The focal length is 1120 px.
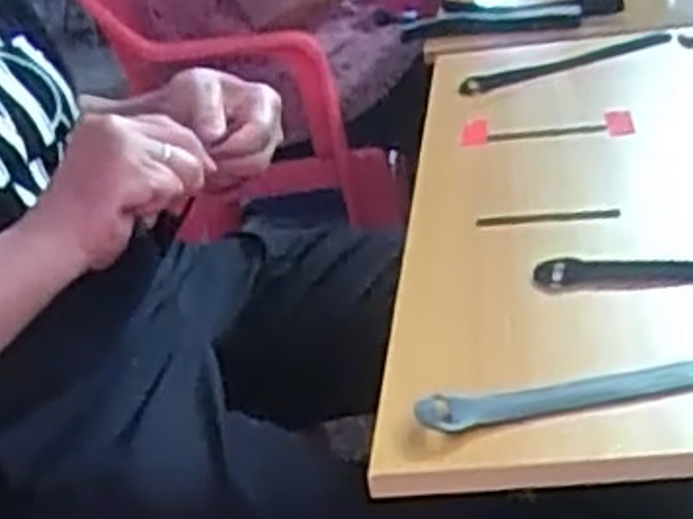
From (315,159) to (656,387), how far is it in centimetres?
120.3

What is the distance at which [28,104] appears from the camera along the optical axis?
88.4cm

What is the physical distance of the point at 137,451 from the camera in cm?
70.7

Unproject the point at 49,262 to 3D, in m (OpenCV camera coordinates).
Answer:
(-0.176, 0.001, 0.684)

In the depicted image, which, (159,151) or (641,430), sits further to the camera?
(159,151)

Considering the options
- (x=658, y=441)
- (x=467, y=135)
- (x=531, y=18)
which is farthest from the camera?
(x=531, y=18)

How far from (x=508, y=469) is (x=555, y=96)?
672 mm

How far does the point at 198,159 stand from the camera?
74.5 centimetres

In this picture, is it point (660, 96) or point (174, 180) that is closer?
point (174, 180)

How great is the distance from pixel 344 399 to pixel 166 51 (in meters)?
1.01

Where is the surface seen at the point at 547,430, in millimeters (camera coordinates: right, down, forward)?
(87, 74, 487)

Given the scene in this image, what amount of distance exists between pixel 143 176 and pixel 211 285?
221mm

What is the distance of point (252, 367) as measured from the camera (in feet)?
3.01

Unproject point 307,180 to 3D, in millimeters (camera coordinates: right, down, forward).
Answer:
(-57, -118, 1681)

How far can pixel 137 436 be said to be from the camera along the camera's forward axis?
713mm

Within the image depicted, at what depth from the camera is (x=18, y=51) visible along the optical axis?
93.0 cm

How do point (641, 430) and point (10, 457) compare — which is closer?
point (641, 430)

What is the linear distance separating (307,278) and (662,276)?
0.41 meters

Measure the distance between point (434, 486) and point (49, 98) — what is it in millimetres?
554

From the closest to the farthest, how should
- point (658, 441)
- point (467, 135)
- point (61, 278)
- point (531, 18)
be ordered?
point (658, 441)
point (61, 278)
point (467, 135)
point (531, 18)

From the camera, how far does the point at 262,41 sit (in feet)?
5.46

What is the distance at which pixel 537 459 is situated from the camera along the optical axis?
18.45 inches

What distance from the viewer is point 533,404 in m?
0.50
